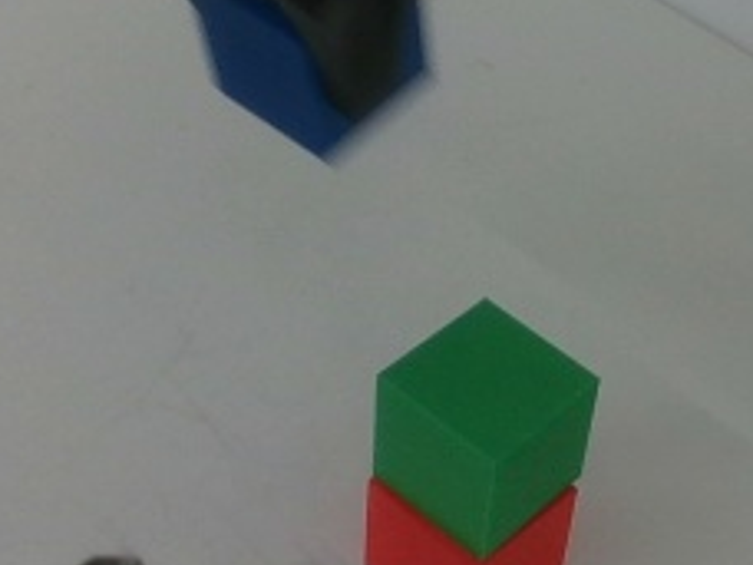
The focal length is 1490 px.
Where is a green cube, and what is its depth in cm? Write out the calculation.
Location: (487, 394)
Edges: (417, 505), (545, 341)
Apparent size = √((545 - 417)² + (505 - 341)²) = 208 px
True size ≈ 6.8 cm
Distance = focal length · true size / apparent size = 1490 · 6.8 / 208 = 48.7 cm
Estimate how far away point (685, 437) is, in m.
0.60
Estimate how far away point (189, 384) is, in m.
0.59
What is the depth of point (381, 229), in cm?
66.0
